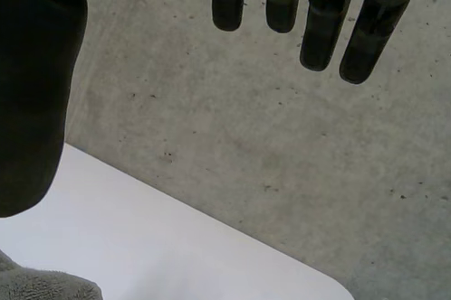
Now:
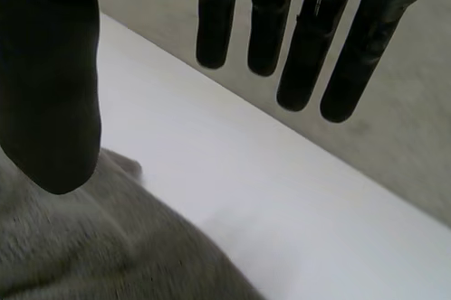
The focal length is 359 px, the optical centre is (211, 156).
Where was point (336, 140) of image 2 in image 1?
[148, 170]
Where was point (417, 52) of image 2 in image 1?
[203, 88]
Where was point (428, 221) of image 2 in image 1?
[230, 233]
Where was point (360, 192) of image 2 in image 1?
[169, 216]
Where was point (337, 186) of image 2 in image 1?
[145, 215]
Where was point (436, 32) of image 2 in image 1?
[215, 72]
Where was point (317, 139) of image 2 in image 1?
[131, 170]
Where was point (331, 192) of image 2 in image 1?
[139, 222]
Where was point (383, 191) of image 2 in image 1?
[192, 212]
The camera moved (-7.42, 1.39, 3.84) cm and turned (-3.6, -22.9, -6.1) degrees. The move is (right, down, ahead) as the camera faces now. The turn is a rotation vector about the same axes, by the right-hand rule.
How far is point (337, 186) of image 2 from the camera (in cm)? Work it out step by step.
In image 1: (145, 215)
Lens distortion: small
Without the rotation = (145, 215) rotated by (3.6, 22.9, 6.1) degrees = (285, 192)
Disparity in x = 285 - 337 = -52 px
Pixels from centre = 285 - 211 = 74 px
Depth = (focal length * move right - pixels from centre * move ahead) / disparity = (359 * (-7.42) - 74 * 3.84) / (-52) = (-2663.78 - 284.16) / (-52) = -2947.94 / (-52) = 56.7 cm
